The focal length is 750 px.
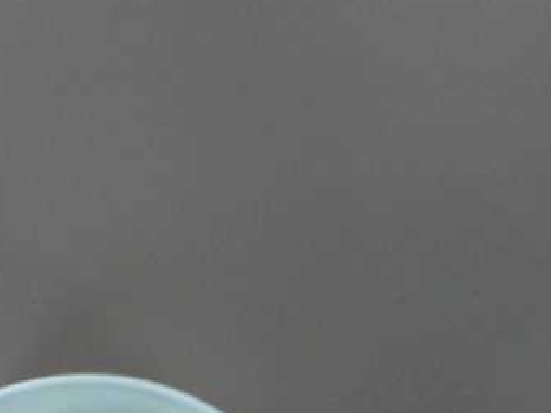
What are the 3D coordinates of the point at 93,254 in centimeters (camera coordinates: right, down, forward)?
(-5.5, 1.4, 22.6)

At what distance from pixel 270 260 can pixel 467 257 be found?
0.212ft

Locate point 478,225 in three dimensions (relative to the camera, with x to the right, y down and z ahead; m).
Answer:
(0.066, 0.006, 0.249)

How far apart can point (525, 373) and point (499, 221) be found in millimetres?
49

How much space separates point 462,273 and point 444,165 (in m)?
0.036

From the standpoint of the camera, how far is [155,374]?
0.227 metres

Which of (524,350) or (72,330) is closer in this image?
(72,330)

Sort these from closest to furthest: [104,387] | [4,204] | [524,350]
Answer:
[104,387] → [4,204] → [524,350]

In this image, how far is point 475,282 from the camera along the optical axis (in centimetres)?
24.7

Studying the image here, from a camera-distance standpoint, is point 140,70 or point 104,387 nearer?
point 104,387

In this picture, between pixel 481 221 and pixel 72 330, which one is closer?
pixel 72 330

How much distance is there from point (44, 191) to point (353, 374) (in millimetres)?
110

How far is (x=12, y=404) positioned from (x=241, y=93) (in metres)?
0.113

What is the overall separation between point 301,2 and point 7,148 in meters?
0.104

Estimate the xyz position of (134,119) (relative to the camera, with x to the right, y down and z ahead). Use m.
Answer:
(-0.044, -0.027, 0.232)

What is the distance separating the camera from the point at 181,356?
22.8 cm

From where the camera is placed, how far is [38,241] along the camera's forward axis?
224mm

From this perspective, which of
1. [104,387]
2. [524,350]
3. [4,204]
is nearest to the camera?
[104,387]

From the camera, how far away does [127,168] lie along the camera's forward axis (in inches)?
9.07

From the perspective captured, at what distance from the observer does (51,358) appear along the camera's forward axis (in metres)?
0.222

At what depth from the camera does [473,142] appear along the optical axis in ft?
0.826

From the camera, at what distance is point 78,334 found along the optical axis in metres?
0.224

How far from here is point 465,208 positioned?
0.249m
